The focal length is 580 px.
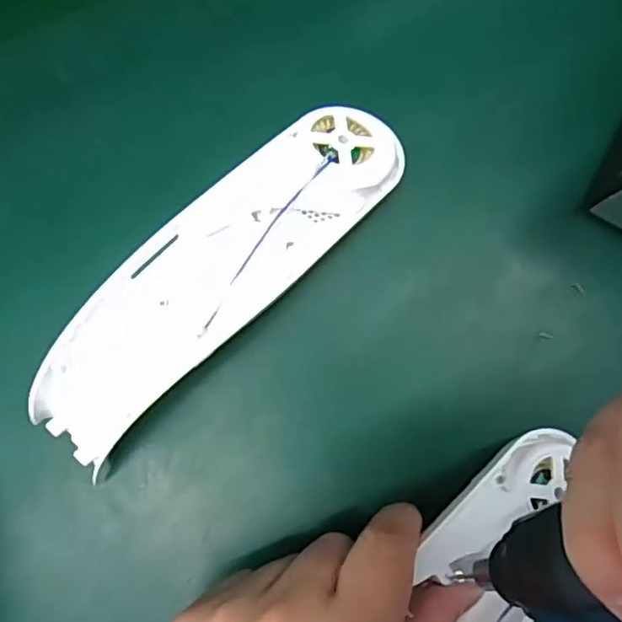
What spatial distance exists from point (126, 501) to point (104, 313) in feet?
0.291

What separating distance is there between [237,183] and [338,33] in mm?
116

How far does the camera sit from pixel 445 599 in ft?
0.698

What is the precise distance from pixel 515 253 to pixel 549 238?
19 mm

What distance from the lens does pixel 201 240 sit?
23.8 centimetres

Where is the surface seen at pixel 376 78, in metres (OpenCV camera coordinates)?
(0.033, -0.119, 0.295)

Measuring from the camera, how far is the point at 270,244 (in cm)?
24.9

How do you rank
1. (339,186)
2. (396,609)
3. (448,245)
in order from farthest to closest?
(448,245) → (339,186) → (396,609)

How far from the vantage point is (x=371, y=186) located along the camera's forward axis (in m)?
0.244

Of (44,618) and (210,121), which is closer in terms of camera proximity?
(44,618)

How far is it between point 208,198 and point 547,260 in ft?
0.519

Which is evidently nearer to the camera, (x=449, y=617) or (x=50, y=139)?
(x=449, y=617)

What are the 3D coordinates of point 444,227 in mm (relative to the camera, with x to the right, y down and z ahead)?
(62, -39, 270)

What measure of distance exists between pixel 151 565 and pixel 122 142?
0.672 ft

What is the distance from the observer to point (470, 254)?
0.268m

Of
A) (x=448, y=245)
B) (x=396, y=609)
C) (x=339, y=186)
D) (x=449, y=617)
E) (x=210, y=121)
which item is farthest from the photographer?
(x=210, y=121)

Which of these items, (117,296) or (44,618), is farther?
(44,618)

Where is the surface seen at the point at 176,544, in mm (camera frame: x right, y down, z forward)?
(-58, 101, 249)

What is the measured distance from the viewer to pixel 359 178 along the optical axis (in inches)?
9.50

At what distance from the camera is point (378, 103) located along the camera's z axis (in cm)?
29.2

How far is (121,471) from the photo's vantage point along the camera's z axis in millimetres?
256

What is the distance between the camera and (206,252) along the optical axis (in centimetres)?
23.9

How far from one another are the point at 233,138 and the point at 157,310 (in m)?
0.113
